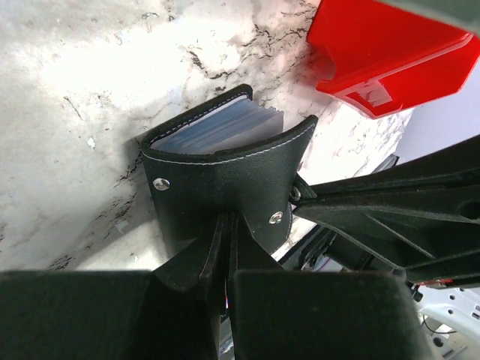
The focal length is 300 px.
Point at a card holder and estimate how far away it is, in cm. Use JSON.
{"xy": [225, 161], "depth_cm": 11.5}
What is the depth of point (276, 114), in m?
0.140
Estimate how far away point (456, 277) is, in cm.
15.3
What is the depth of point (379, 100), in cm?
21.8
